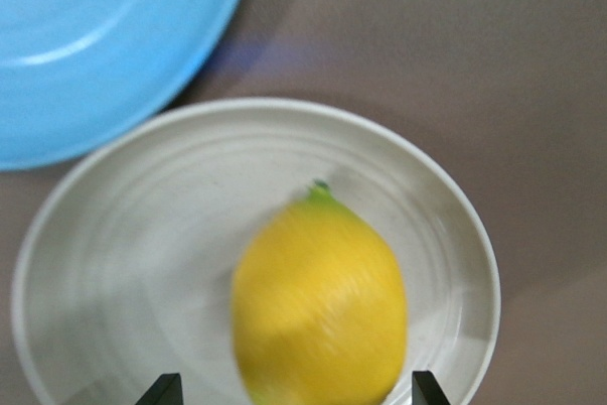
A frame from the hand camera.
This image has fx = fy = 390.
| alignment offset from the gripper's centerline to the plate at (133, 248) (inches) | left: 3, up: 2 |
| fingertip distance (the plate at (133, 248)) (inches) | 4 |
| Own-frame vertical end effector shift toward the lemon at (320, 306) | up |
